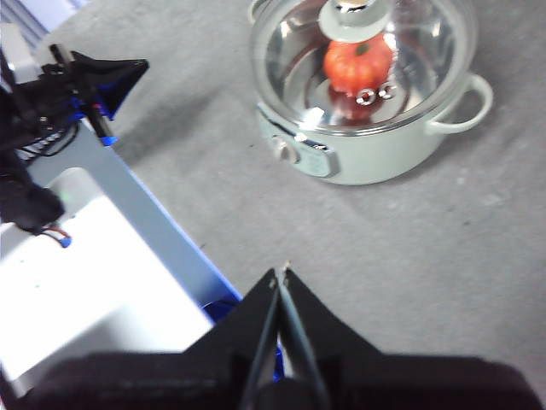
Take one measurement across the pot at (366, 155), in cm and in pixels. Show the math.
Physical span: about 24.0 cm
Opposite edges: (258, 92), (493, 92)
Apparent span = 493 - 258 = 235 px
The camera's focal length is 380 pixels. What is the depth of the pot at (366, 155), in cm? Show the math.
Depth = focal length * physical span / apparent span = 380 * 24.0 / 235 = 38.8 cm
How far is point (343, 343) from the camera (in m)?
0.08
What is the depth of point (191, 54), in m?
0.65
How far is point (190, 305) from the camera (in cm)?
48.4
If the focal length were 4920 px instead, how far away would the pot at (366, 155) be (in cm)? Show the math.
Depth = focal length * physical span / apparent span = 4920 * 24.0 / 235 = 502.5 cm
